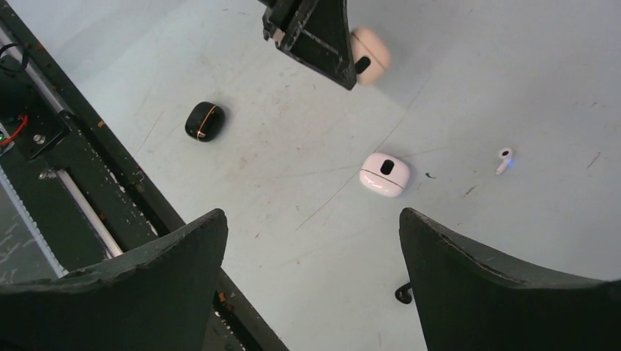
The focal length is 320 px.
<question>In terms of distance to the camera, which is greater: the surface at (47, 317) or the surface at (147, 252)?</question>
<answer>The surface at (147, 252) lies farther out.</answer>
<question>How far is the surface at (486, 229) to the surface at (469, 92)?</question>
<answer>About 17.0 centimetres.</answer>
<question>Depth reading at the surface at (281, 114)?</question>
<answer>The camera is 41.8 centimetres from the surface at (281, 114).</answer>
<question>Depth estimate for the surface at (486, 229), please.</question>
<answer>It's about 34.5 centimetres away.</answer>
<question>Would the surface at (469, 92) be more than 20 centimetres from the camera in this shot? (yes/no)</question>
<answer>yes</answer>
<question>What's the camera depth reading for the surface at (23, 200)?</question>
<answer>It's roughly 43.1 centimetres from the lens.</answer>
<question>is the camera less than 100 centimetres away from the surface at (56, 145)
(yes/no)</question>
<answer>yes</answer>
